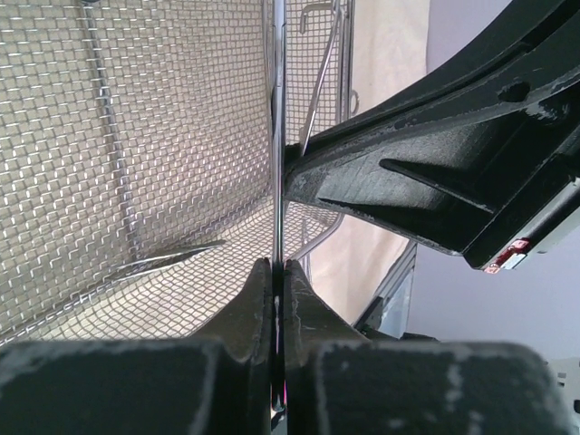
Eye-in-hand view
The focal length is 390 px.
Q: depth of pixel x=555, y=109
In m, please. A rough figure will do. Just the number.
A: 0.12
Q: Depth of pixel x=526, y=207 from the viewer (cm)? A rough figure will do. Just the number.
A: 14
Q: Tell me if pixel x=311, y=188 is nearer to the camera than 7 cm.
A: no
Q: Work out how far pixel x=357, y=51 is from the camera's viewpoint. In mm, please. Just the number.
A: 443
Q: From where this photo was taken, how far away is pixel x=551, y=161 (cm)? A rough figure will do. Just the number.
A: 13
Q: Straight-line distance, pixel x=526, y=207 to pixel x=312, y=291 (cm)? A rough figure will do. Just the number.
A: 9
